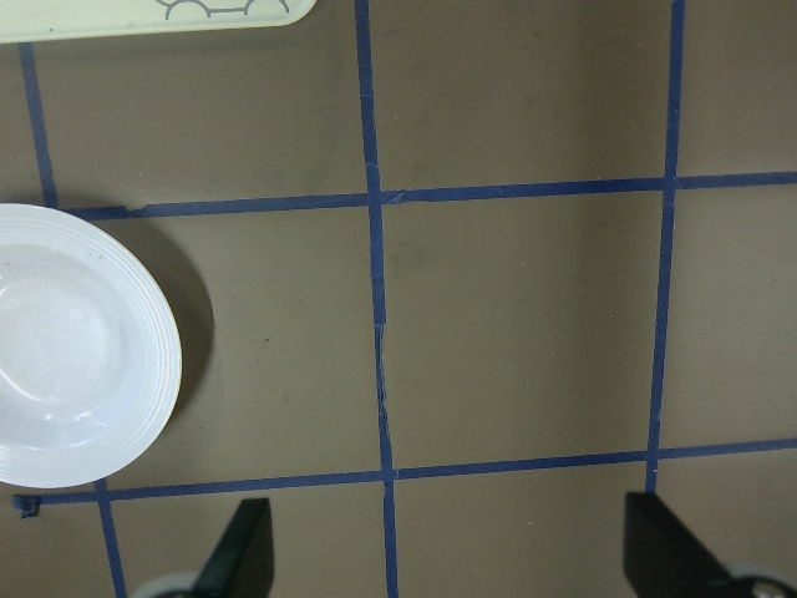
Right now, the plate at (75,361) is 16.1 inches from the gripper tips.
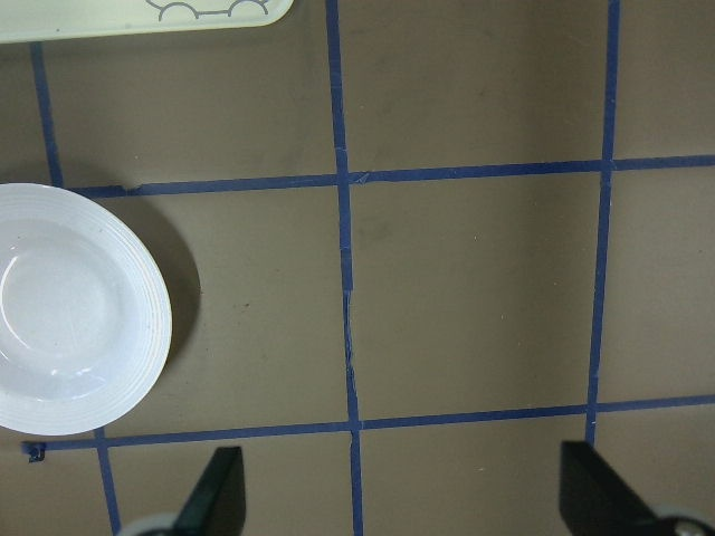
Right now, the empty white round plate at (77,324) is 16.1 inches from the gripper tips.
